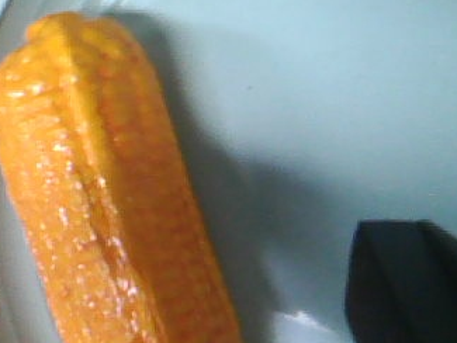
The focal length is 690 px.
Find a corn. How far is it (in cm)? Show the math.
Position in the image: (94, 173)
Edge pixels: (38, 266), (200, 213)
Apparent size = √((200 - 38)² + (266 - 213)²) = 170 px
Real size ≈ 4.2 cm
Distance from the camera = focal length · real size / apparent size = 690 · 4.2 / 170 = 17.0 cm
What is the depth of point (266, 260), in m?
0.186
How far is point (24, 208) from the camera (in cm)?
17.5
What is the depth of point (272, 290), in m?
0.185
